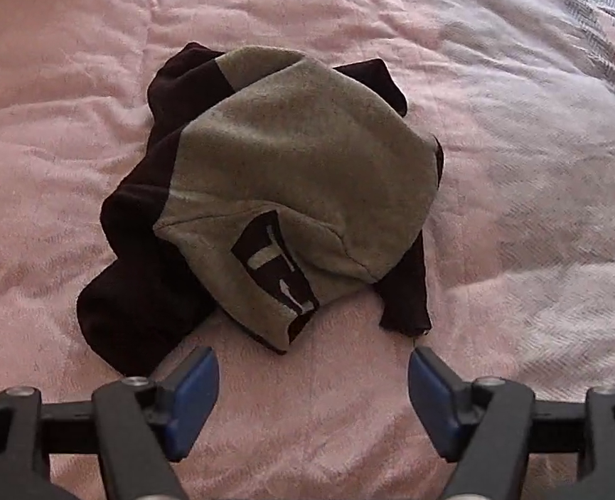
depth from camera for the spot at x=437, y=247
(in inches) Answer in JSON.
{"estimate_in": 18.4}

Depth of the spot at x=67, y=144 minus depth of the spot at x=21, y=407? (in inches) Answer in JSON.
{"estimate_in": 18.0}

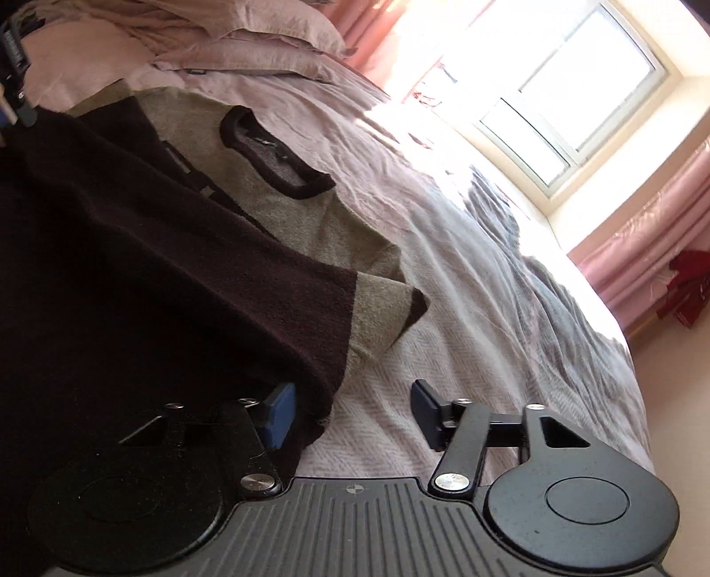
depth from camera for the spot at x=520, y=124
(in inches) Answer in JSON.
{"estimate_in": 64.7}

Depth of the spot at x=359, y=409 minus depth of the spot at x=183, y=512? (in inches) Answer in JSON.
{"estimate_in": 6.3}

